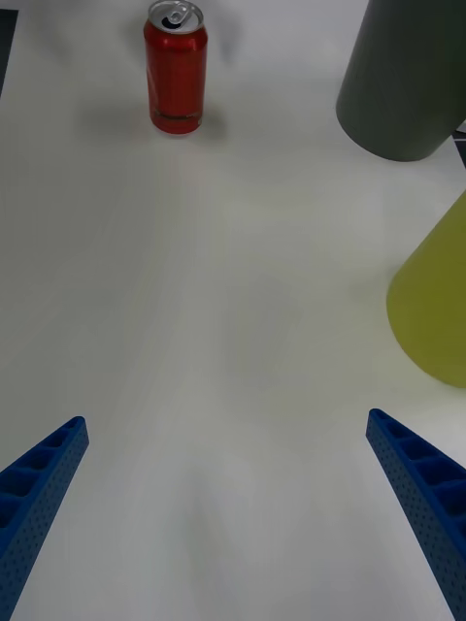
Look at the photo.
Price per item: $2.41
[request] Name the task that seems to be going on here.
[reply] Possibly sorting items into containers
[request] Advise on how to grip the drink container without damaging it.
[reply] Grasp its sides gently to avoid denting
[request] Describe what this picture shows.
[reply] A gripper with two blue fingers faces a white surface holding a red can, a dark gray-green round container and a yellow-green one.
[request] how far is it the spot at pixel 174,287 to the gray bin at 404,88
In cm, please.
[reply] 35 cm
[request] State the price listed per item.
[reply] The price per item is $2.41.
